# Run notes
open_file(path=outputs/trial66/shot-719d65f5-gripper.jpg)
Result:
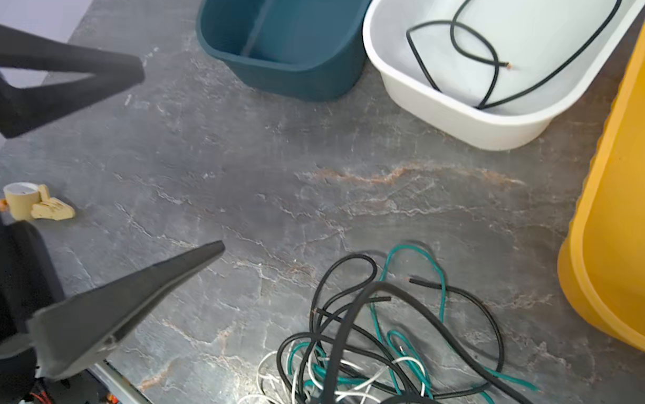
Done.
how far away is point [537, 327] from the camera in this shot about 0.246 meters
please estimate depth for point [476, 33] about 0.323 meters
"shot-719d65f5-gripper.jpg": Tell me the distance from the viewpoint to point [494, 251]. about 0.269 meters
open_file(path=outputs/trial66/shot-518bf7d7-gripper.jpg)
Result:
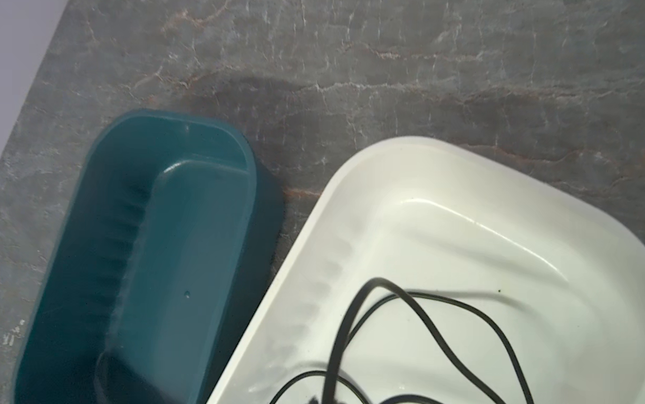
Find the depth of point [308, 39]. about 0.316 meters
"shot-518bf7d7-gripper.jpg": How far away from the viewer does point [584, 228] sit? about 0.159 meters
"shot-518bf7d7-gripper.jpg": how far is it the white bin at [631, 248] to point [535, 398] about 0.096 meters
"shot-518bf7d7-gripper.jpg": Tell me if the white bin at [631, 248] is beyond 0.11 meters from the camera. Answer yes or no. yes
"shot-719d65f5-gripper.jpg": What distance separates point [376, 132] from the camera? about 0.328 meters
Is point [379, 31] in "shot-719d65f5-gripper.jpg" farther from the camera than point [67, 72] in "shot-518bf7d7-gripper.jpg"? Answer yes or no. no
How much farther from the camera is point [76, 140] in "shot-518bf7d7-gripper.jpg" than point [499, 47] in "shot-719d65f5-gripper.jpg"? 0.088 meters
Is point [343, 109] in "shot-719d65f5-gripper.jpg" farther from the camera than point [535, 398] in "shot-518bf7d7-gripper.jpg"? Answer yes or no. yes
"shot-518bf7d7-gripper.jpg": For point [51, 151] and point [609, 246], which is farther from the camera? point [51, 151]
